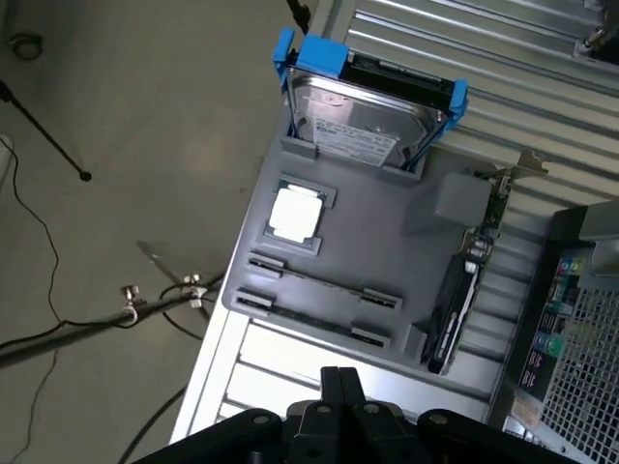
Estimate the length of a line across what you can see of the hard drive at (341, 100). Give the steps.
Physical size ~ 10.8 cm
Opposite edges: (281, 82), (444, 131)
Apparent size = sqrt((444 - 281)**2 + (131 - 82)**2) = 170 px
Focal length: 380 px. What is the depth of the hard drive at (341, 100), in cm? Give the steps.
Depth = focal length * physical size / apparent size = 380 * 10.8 / 170 = 24.1 cm
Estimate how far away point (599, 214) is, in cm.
29.3
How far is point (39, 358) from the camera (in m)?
1.219
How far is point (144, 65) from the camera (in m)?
1.283
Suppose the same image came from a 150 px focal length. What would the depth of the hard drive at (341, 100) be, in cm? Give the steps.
Depth = focal length * physical size / apparent size = 150 * 10.8 / 170 = 9.5 cm
